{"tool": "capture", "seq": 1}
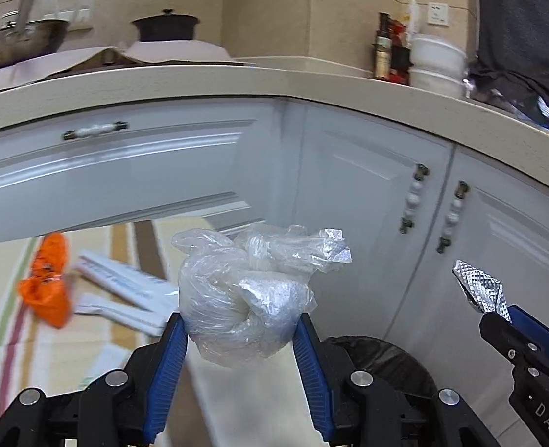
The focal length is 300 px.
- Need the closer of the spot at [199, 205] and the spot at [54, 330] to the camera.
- The spot at [54, 330]
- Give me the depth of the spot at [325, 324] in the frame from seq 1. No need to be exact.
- 74 centimeters
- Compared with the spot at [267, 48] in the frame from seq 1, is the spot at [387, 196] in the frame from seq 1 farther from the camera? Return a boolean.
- False
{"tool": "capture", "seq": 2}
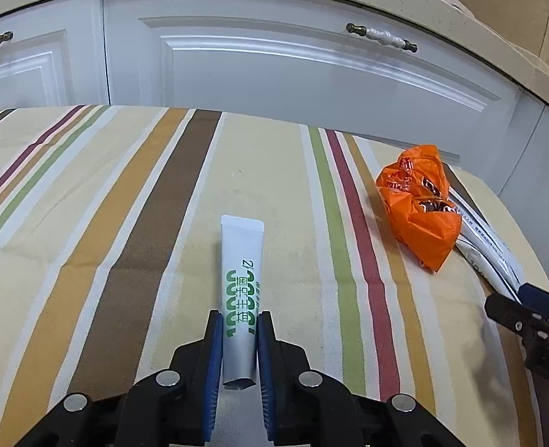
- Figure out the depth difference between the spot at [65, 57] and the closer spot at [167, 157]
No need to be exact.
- 6 centimeters
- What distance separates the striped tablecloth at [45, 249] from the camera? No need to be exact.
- 15 centimeters
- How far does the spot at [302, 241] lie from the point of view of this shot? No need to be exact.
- 19 centimeters
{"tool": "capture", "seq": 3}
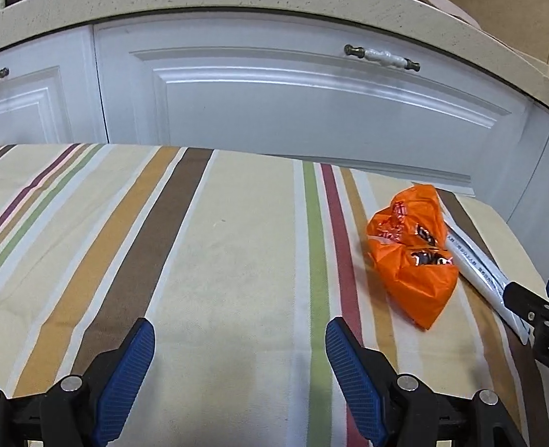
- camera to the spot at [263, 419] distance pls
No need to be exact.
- 12 centimeters
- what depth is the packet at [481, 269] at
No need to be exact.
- 20 centimeters
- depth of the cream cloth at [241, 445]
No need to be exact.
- 11 centimeters
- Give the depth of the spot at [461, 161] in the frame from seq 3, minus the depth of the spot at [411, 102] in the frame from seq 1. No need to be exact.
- 11 centimeters
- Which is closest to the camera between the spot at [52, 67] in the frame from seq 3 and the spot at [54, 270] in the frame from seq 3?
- The spot at [54, 270] in the frame from seq 3
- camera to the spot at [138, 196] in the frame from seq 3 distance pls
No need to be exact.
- 24 centimeters
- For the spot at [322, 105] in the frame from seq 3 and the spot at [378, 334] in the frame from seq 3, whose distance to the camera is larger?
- The spot at [322, 105] in the frame from seq 3
